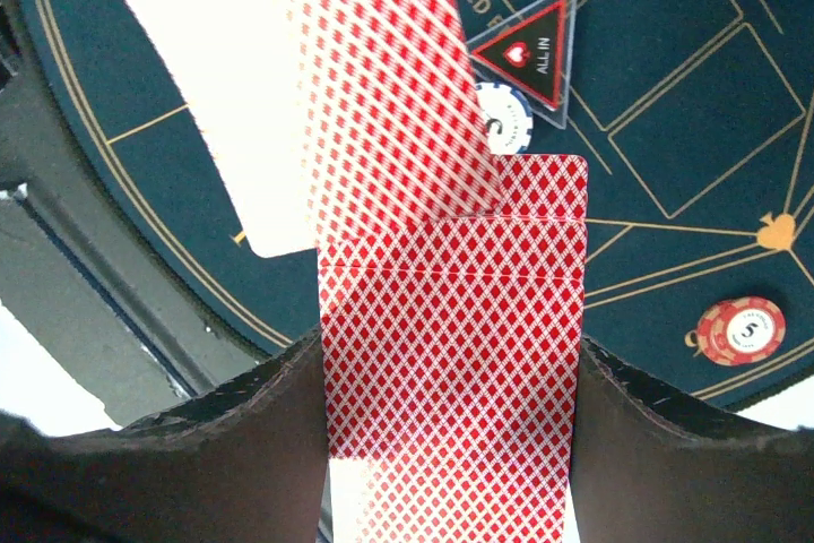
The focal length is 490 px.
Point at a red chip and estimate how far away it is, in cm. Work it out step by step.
Position in the image: (742, 327)
Edges: (696, 340), (785, 323)
Size in pixels = sqrt((785 - 696)**2 + (340 - 323)**2) = 91 px
Real size ~ 5.0 cm
Distance = focal length * real size / size in pixels = 490 * 5.0 / 91 = 26.9 cm
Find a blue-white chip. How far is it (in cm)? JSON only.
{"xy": [509, 119], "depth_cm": 23.5}
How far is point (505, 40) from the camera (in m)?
0.247
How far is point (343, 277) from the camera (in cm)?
11.6
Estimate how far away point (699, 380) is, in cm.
30.1
